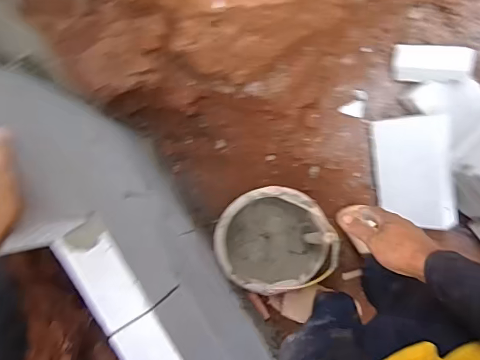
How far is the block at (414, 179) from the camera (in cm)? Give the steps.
Edges: (420, 114), (420, 228)
Actual size ≈ 31.6 cm
Apparent size = 228 - 114 = 114 px
Focal length ≈ 430 px
Distance from the camera = focal length * actual size / apparent size = 430 * 31.6 / 114 = 119.2 cm
